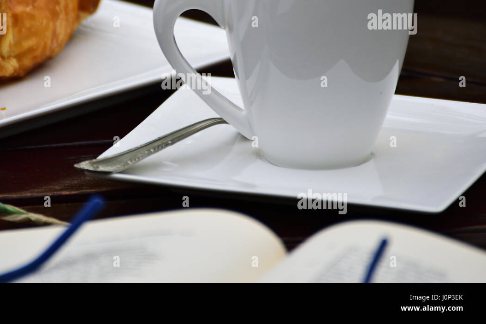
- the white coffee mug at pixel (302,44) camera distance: 40.5 cm
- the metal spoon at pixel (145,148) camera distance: 43.1 cm
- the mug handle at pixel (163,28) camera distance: 44.6 cm
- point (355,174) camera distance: 42.0 cm
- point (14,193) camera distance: 43.5 cm
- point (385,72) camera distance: 41.6 cm
